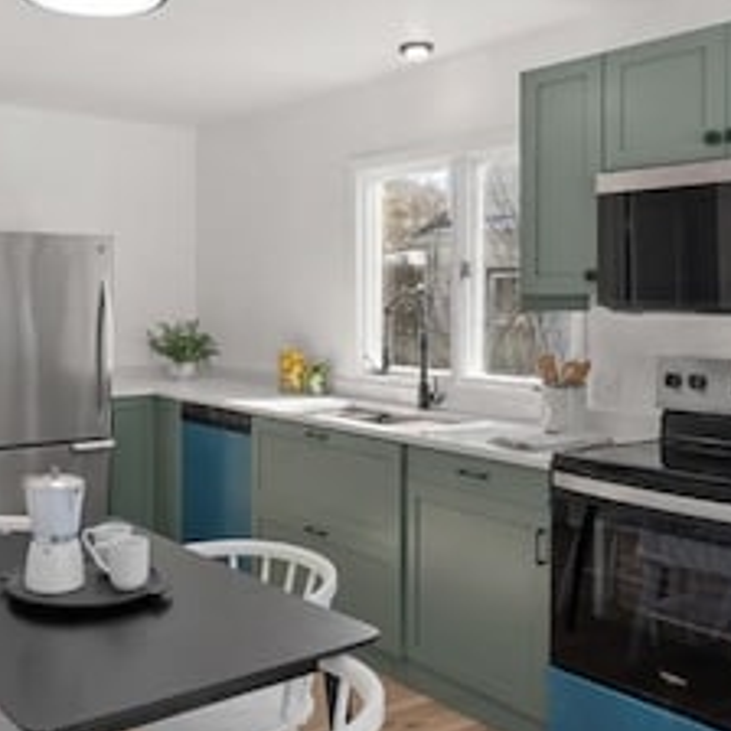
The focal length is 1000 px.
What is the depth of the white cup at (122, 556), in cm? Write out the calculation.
Edge pixels: (117, 521), (117, 591)
Real size ≈ 14.3 cm
Size in the image = 591 − 521 = 70 px
Depth = focal length × real size ÷ size in the image = 1000 × 14.3 ÷ 70 = 204.3 cm
